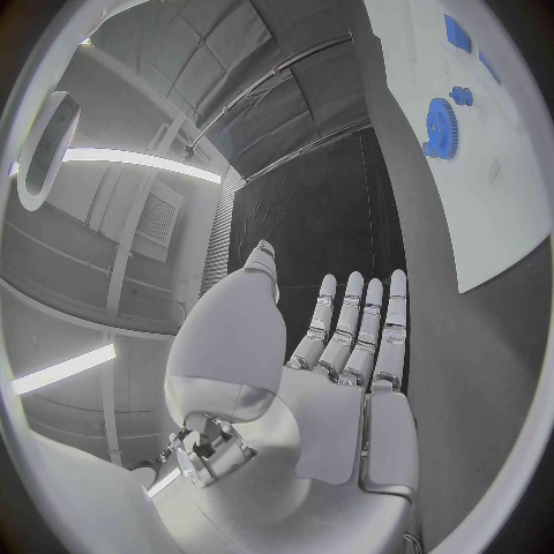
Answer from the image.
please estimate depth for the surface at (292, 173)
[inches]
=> The distance between the lens and the surface at (292, 173) is 39.9 inches.
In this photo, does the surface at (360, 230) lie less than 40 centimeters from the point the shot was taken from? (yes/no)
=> no
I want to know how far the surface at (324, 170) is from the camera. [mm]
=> The surface at (324, 170) is at a depth of 870 millimeters.
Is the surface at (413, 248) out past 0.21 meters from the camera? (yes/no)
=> yes
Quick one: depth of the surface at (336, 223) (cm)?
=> The camera sees the surface at (336, 223) at a depth of 77.5 centimeters.
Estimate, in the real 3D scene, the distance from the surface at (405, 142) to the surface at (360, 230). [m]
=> Measured in 3D, the distance from the surface at (405, 142) to the surface at (360, 230) is 0.452 meters.
